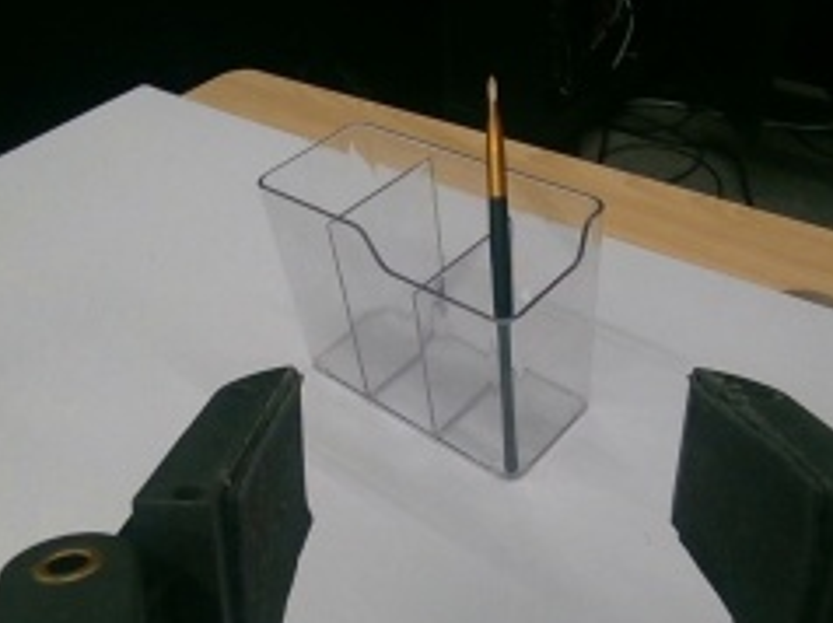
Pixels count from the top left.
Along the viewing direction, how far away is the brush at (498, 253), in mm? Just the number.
293
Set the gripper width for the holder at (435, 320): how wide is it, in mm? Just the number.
137
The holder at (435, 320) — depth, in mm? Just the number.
276
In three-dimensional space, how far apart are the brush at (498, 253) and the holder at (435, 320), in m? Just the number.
0.041
